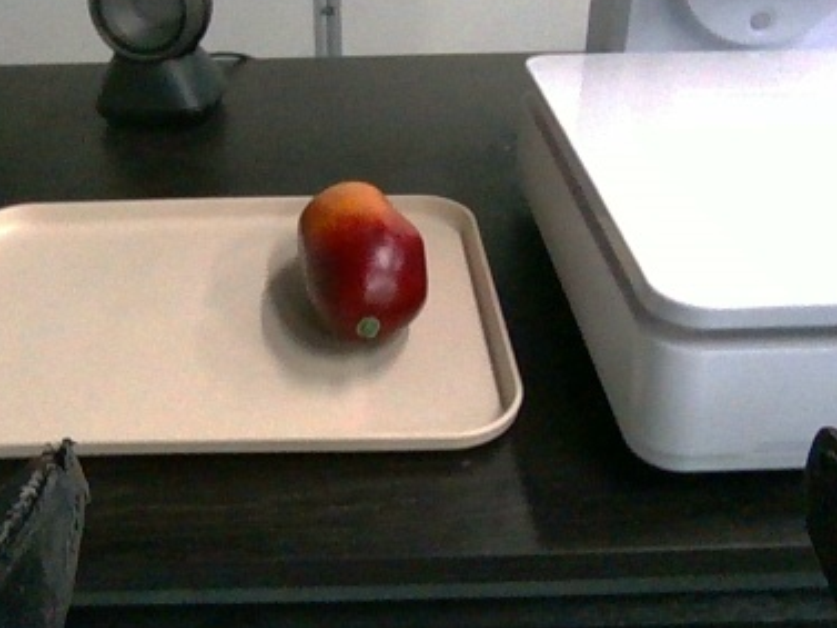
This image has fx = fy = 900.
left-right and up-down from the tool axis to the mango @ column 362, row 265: left by 0.3 inches and down by 5.5 inches
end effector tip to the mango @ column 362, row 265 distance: 12.4 inches
